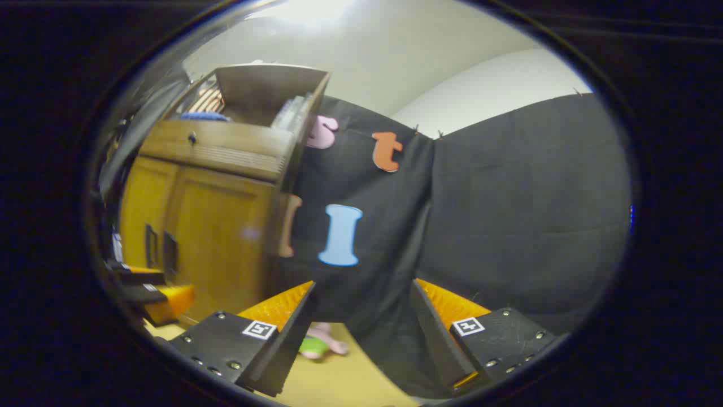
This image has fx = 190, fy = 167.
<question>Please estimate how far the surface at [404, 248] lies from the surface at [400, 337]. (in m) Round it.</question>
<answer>0.64</answer>
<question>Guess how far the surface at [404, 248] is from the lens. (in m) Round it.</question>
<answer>0.91</answer>
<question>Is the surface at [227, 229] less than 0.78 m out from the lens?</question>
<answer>yes</answer>
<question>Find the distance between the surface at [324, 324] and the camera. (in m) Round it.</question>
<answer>0.55</answer>
